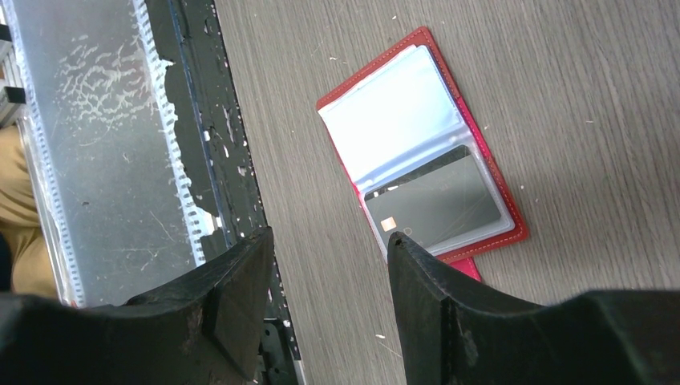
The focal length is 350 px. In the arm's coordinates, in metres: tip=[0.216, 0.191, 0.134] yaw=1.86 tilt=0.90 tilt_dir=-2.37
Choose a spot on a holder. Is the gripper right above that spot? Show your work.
Holder: pixel (401, 112)
Going straight down, the gripper lands at: (412, 206)
Error right in the image ≈ -0.009 m
Error up in the image ≈ 0.067 m
Image right, in the arm's axes = (cos(yaw), sin(yaw)) = (cos(1.86), sin(1.86)) = (-0.285, 0.958)
Image up, in the arm's axes = (-sin(yaw), cos(yaw)) = (-0.958, -0.285)
Move = error right × image right + error up × image up = -0.009 × (-0.285, 0.958) + 0.067 × (-0.958, -0.285) = (-0.062, -0.028) m
Target = tip + move = (0.216, 0.191) + (-0.062, -0.028) = (0.154, 0.163) m
Distance to move = √((-0.062)² + (-0.028)²) = 0.068 m
Lined up (within 0.02 m)? 0.068 ≥ 0.02, so no
